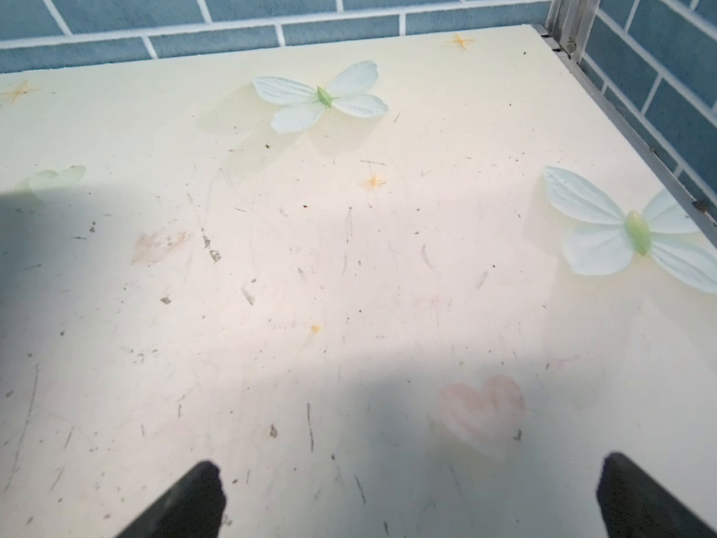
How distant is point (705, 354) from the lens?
0.544 feet

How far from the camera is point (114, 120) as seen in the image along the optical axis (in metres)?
0.31

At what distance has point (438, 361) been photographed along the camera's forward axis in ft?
0.58

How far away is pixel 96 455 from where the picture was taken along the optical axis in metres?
0.17

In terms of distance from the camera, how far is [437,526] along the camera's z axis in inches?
5.59

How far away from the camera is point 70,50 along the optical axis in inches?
15.22

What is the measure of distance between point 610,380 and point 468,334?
65 mm

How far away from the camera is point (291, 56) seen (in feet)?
1.13

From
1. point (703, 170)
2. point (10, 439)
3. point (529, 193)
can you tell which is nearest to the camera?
point (10, 439)

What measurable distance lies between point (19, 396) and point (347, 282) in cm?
15.1

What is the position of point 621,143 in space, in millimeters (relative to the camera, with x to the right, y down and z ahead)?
(188, -84, 251)

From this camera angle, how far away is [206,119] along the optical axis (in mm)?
301

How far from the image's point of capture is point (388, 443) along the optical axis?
0.16 meters

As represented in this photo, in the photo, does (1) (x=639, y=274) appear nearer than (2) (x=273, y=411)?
No

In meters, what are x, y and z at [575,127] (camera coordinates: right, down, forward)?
(0.162, -0.098, 0.266)

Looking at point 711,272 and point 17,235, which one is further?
point 17,235

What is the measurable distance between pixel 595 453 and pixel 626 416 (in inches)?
0.88

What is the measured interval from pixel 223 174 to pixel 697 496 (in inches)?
11.34

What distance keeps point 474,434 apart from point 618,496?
3.08 inches

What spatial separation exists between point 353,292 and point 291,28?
297 mm

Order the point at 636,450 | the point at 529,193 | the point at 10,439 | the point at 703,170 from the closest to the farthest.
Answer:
1. the point at 636,450
2. the point at 10,439
3. the point at 529,193
4. the point at 703,170

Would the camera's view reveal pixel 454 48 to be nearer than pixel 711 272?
No

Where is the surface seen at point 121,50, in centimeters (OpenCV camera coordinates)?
(-22.6, -19.7, 38.7)
